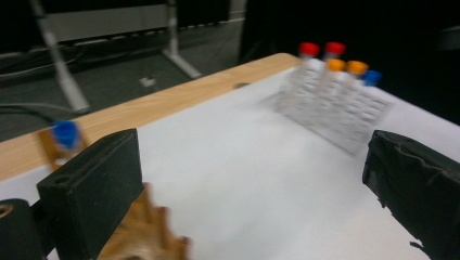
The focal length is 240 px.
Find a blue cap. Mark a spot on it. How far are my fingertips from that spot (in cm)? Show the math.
Where the fingertips would meet: at (250, 145), depth ≈ 11.4 cm
Blue cap: at (64, 129), depth ≈ 17.5 cm
Forward = object depth − fingertip depth = 17.5 − 11.4 = 6.1 cm
Right of the fingertips ≈ -13.4 cm
Down from the fingertips ≈ -0.8 cm
Distance = √(forward² + right² + down²) = √(6.1² + (-13.4)² + (-0.8)²) = 14.7 cm
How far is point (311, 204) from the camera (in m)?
0.297
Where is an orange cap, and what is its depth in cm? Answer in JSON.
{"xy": [358, 67], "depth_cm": 33.5}
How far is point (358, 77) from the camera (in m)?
0.346
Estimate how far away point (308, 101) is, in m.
0.388
